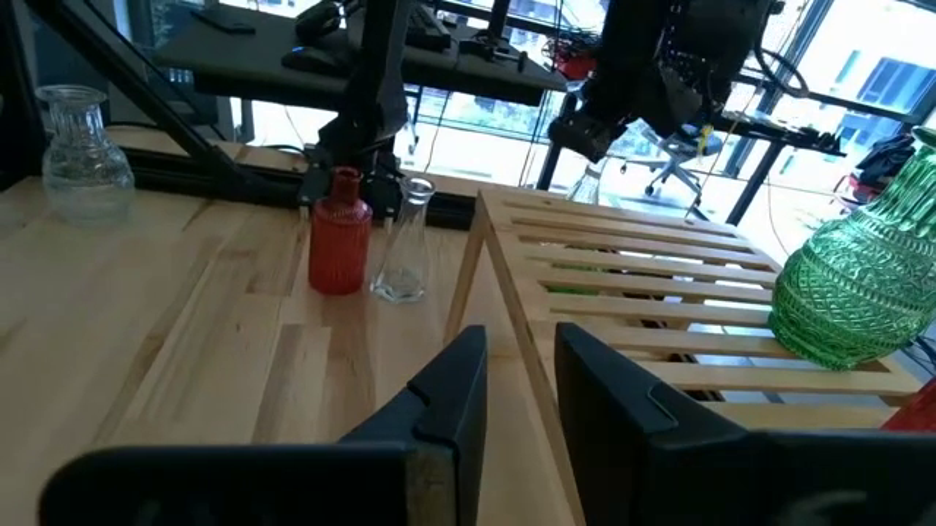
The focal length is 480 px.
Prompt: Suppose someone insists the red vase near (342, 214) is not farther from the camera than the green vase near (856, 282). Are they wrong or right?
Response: wrong

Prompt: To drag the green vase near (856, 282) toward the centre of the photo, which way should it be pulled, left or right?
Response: left

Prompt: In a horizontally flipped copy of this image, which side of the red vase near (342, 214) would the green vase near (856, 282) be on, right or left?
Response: left

